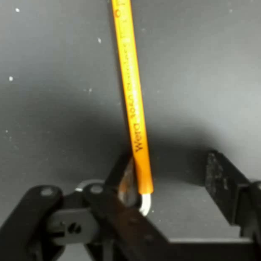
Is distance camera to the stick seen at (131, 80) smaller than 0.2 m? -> Yes
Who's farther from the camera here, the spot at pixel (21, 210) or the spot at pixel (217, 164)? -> The spot at pixel (217, 164) lies farther out.
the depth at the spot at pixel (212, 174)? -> 0.161 m or so.
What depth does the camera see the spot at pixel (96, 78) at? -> 0.151 m from the camera.
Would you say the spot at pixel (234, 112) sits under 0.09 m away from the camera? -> No
